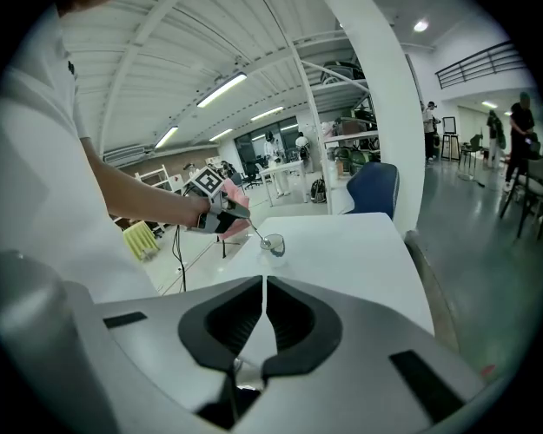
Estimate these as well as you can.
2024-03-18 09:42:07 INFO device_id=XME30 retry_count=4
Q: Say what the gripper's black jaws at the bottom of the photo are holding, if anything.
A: Nothing
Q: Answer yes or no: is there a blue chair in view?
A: Yes
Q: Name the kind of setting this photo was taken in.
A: A large indoor workshop or lab
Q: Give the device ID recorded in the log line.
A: The device ID is XME30.
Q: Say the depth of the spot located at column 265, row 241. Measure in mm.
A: 432 millimetres
